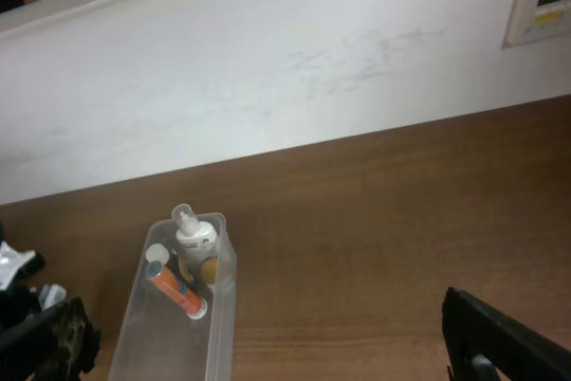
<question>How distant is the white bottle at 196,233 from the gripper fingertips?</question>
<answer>441 mm</answer>
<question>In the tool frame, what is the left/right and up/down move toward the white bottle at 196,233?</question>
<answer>86 mm left, then 208 mm down</answer>
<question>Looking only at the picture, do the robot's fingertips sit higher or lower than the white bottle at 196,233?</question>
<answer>lower</answer>
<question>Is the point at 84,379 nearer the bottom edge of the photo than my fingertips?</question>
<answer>yes</answer>
